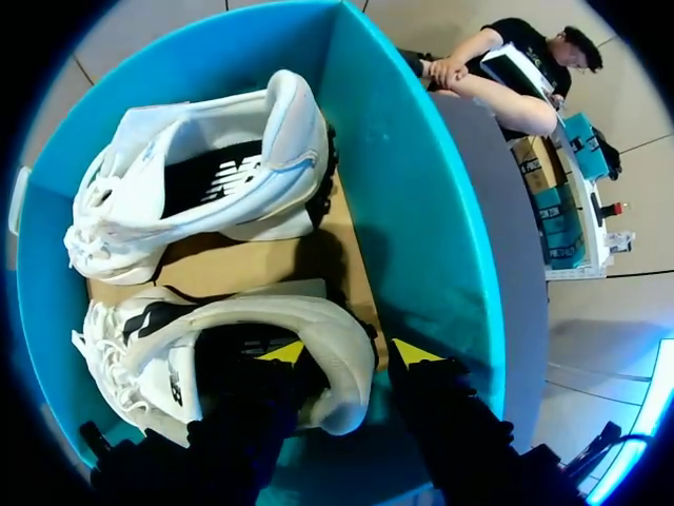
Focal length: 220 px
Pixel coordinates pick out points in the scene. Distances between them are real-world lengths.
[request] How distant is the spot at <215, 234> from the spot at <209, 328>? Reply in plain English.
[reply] Approximately 113mm.
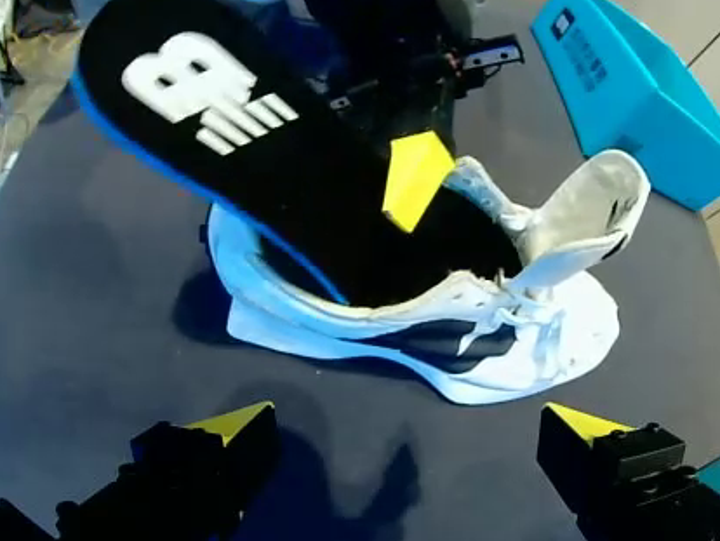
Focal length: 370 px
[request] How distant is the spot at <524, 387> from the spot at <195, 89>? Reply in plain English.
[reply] Approximately 237mm.
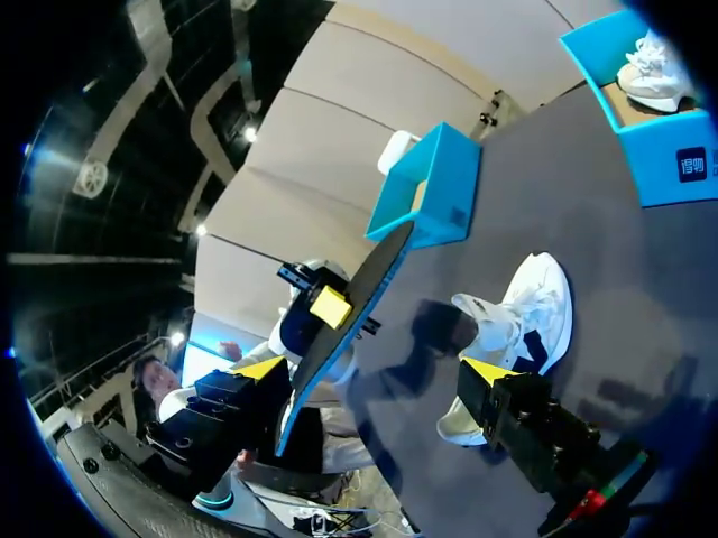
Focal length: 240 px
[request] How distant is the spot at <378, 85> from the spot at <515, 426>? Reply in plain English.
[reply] Approximately 2292mm.
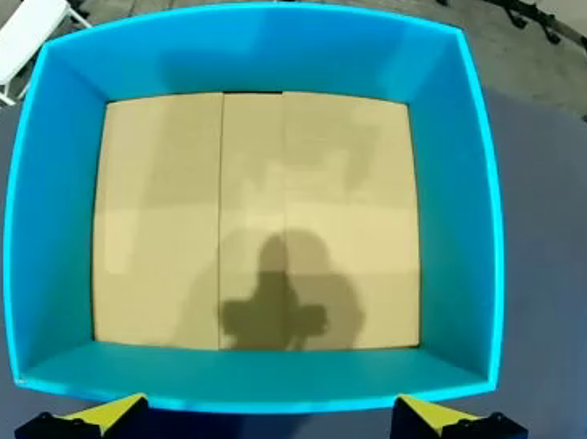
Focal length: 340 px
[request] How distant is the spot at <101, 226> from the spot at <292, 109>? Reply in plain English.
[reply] Approximately 244mm.
